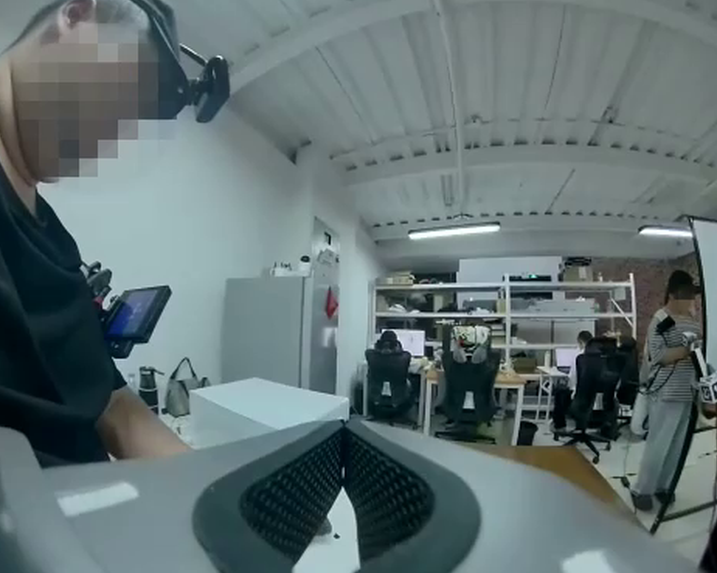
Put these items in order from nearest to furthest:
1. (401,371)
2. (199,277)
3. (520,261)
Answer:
(199,277) → (401,371) → (520,261)

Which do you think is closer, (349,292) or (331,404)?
(331,404)

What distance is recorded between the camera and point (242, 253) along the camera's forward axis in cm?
150.9

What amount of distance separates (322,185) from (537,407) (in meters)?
3.56

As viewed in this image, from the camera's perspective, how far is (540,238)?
321.4 centimetres

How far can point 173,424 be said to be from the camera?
2.537 feet

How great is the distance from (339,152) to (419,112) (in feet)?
2.85

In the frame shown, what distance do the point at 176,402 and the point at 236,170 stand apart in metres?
1.49

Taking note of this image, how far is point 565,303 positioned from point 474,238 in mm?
2414

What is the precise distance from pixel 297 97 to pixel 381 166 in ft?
3.53

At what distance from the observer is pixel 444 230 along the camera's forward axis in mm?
2891

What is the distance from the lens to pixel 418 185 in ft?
8.89

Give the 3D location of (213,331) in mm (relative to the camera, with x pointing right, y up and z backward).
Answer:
(-870, -258, -1254)

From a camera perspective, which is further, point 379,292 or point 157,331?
point 379,292

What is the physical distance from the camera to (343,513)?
0.48m

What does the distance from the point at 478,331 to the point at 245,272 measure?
186.9cm

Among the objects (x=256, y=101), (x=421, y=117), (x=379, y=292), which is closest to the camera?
(x=256, y=101)

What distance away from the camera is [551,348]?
99.26 inches

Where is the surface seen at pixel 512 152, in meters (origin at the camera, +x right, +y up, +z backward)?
(1.412, 1.251, -1.826)

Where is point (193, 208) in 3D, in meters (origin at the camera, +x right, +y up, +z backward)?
(-0.944, 0.466, -1.168)

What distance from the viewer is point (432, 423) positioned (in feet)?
8.47

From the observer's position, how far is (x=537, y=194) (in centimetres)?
252.4

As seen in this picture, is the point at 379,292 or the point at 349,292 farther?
the point at 379,292
